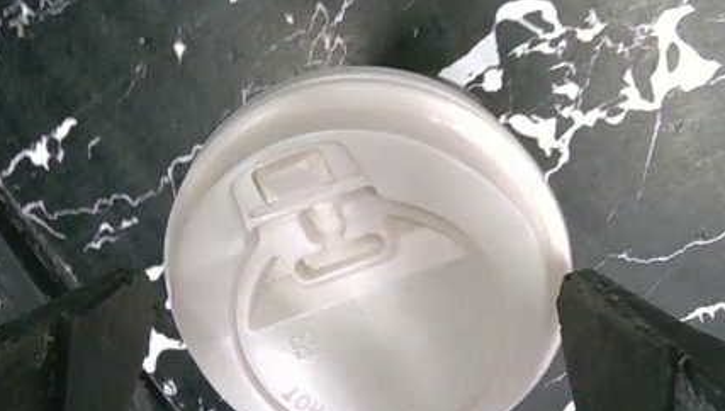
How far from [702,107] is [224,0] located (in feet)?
0.55

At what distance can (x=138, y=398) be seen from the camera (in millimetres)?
326

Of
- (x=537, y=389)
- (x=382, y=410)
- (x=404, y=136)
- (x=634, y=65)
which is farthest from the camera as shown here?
(x=537, y=389)

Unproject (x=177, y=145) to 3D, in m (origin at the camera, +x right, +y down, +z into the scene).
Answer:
(-0.070, -0.023, 0.281)

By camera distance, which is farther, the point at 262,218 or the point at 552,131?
the point at 552,131

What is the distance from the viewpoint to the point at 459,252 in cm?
14.5

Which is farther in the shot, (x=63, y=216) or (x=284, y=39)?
(x=63, y=216)

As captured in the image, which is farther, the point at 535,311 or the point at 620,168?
the point at 620,168

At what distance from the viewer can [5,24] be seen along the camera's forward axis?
0.28 m

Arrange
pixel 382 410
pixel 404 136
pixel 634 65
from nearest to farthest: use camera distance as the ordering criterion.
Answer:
pixel 404 136, pixel 382 410, pixel 634 65

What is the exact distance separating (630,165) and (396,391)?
13.9cm

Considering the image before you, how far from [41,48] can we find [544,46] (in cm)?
18.5

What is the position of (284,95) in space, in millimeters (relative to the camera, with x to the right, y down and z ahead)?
(-15, -22, 146)

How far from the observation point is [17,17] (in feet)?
0.91

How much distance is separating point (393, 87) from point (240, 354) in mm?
64

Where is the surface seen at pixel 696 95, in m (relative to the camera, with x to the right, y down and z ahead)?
(0.112, -0.037, 0.242)

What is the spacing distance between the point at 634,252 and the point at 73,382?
205mm

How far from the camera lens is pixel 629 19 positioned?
0.781ft

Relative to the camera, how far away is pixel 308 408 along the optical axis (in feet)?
0.52

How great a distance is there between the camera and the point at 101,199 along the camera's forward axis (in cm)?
29.4

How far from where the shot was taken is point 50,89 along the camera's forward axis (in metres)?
0.28

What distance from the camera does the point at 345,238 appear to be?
146mm

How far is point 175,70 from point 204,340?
143mm
